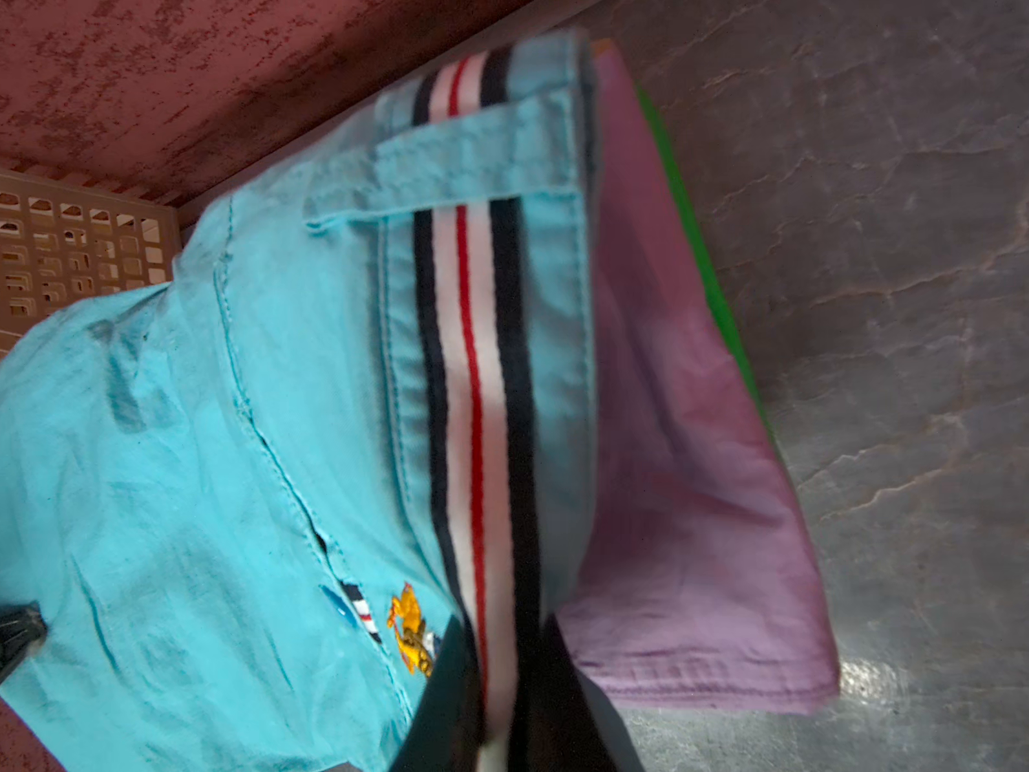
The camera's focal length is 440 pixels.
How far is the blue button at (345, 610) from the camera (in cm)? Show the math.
Actual size ~ 1.9 cm
Edge pixels: (324, 585), (357, 625)
Size in the image = sqrt((357 - 324)**2 + (625 - 585)**2) = 52 px
Distance = focal length * actual size / size in the image = 440 * 1.9 / 52 = 16.1 cm
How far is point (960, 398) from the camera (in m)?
0.21
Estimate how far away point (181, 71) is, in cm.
31.0
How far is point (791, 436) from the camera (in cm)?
24.0
